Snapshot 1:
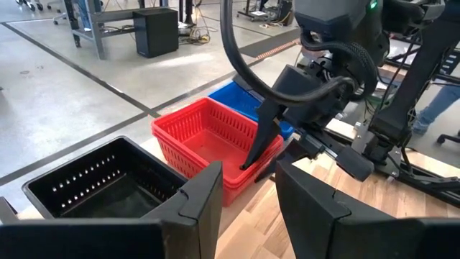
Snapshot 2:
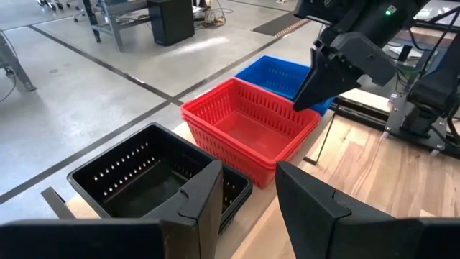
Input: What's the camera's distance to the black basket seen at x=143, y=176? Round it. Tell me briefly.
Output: 12 in from the camera.
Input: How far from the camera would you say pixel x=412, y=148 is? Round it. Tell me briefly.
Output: Estimated at 23 in.
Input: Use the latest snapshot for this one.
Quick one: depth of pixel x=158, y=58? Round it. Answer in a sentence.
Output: It's 114 in away.
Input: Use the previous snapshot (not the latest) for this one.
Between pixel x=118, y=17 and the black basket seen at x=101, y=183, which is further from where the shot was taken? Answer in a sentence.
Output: Pixel x=118, y=17 is the farther one.
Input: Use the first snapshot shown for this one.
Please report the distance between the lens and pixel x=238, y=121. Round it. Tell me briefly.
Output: About 15 in from the camera.
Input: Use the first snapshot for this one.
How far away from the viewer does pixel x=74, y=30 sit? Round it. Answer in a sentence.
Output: The depth is 124 in.
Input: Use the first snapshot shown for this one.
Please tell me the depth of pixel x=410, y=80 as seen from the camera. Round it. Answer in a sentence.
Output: The camera is 19 in from pixel x=410, y=80.
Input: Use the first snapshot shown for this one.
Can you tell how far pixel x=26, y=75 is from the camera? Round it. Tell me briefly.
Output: Estimated at 96 in.
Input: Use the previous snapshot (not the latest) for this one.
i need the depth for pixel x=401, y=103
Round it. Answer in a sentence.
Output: It's 21 in away.
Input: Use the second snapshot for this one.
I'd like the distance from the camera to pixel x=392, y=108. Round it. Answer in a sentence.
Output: The camera is 27 in from pixel x=392, y=108.
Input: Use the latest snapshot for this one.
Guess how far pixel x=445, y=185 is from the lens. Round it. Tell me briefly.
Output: Around 19 in.
